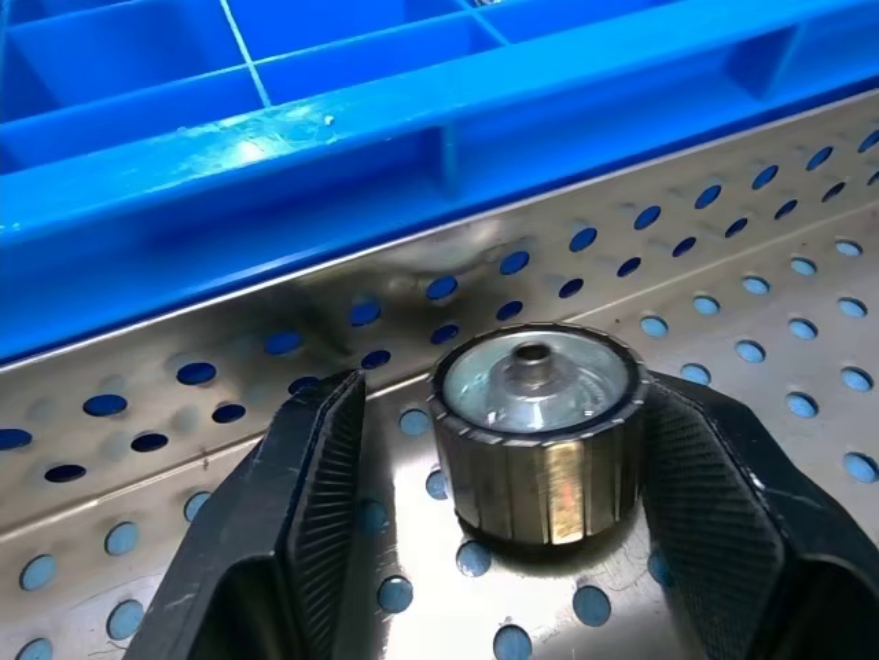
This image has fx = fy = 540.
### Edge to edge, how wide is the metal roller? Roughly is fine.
3 centimetres

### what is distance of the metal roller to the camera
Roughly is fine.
8 centimetres

